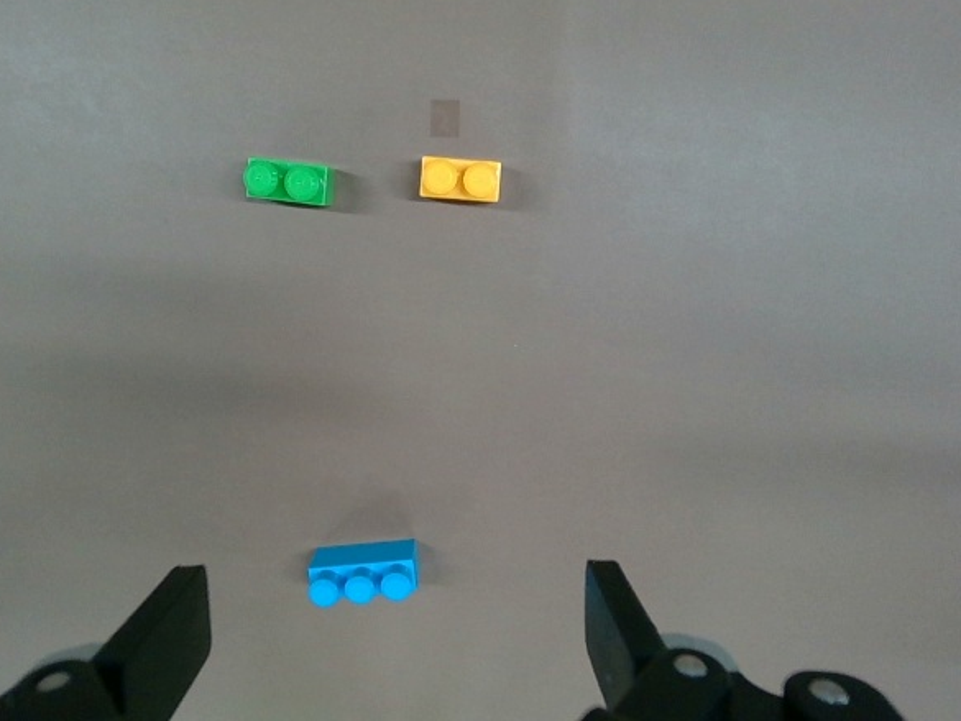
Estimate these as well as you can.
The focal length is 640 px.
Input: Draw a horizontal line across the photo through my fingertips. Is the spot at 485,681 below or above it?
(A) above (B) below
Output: (B) below
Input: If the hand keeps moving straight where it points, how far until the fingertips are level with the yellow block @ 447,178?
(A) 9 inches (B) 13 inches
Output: (B) 13 inches
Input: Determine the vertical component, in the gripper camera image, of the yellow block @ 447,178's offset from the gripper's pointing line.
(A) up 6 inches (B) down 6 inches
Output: (A) up 6 inches
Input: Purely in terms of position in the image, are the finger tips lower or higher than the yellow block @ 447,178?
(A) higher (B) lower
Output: (B) lower
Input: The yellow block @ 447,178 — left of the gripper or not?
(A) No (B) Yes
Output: (A) No
